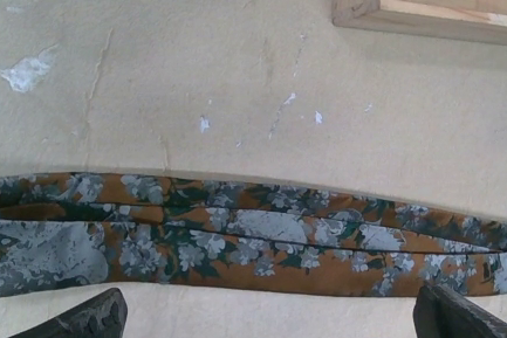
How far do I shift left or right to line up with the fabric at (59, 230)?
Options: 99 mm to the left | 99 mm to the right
99 mm to the left
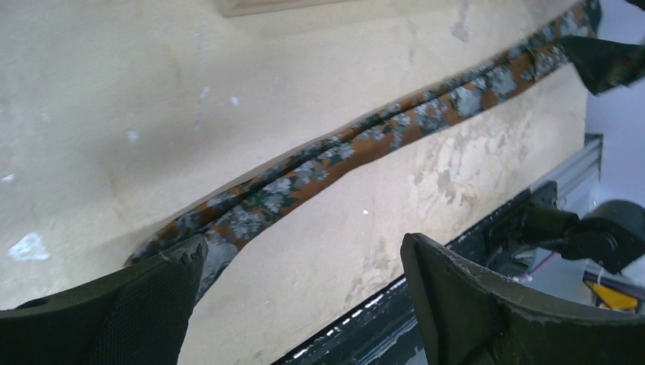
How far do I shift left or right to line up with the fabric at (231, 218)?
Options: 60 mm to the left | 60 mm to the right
60 mm to the left
